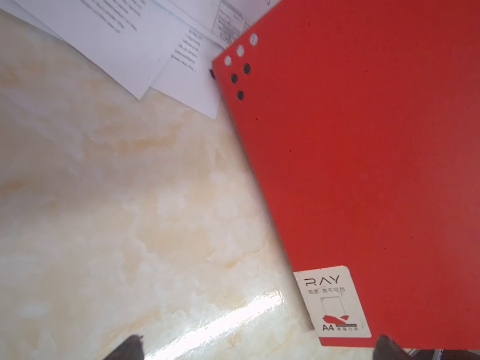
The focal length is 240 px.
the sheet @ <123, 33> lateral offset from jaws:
left 11cm
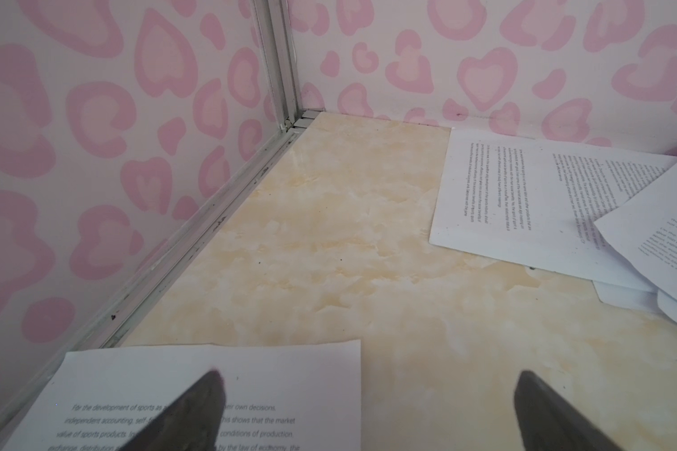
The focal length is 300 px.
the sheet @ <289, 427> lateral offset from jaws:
left 4cm
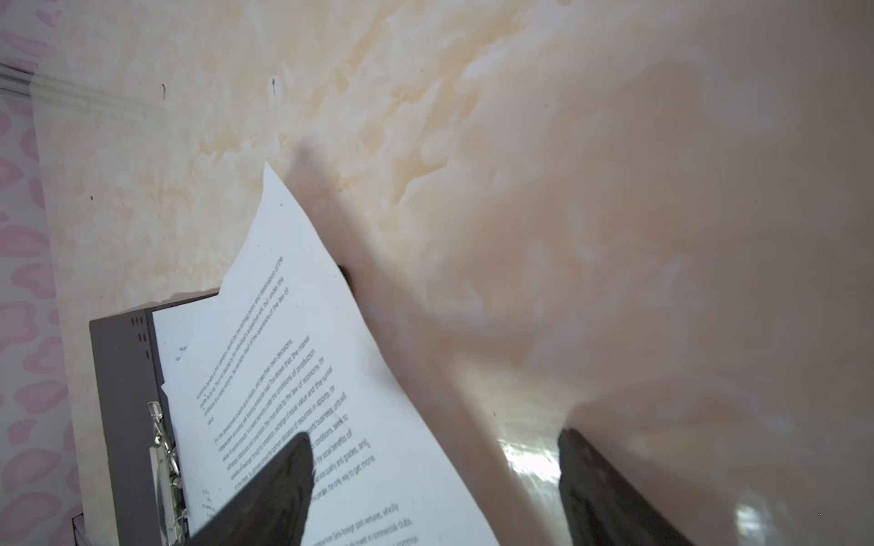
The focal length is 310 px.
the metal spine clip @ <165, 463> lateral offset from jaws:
left 21cm
